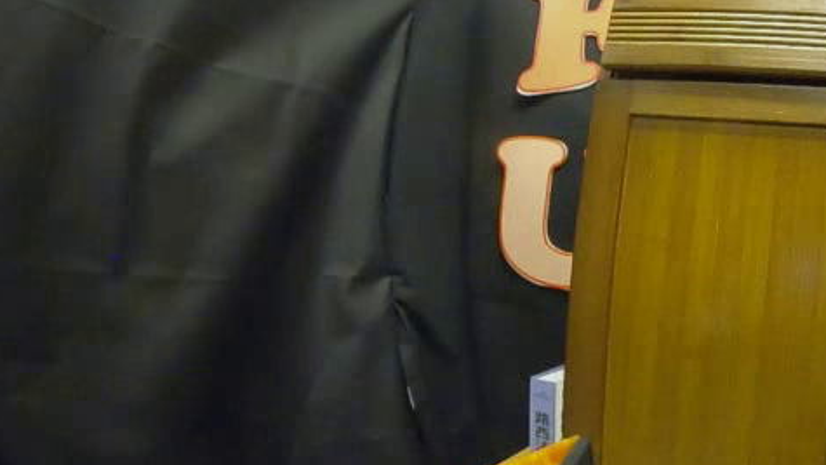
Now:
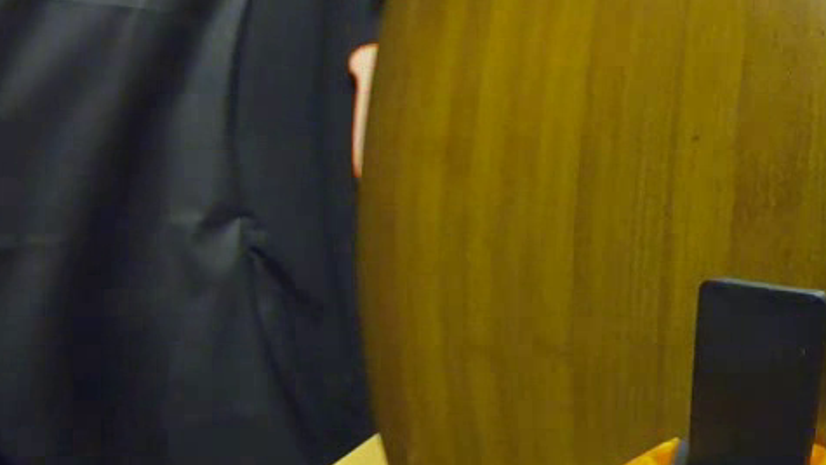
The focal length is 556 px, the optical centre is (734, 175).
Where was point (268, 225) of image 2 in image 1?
[414, 283]
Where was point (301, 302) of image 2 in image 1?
[438, 348]
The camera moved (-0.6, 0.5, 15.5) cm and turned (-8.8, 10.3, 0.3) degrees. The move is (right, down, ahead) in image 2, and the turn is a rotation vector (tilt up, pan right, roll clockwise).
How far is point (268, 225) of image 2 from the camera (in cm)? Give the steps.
Same point in image 1: (414, 283)
Lens distortion: too large to triangulate
Depth by eye ≈ 70.4 cm
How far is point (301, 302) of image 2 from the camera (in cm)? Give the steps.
Same point in image 1: (438, 348)
Lens distortion: too large to triangulate
Depth by eye ≈ 74.1 cm
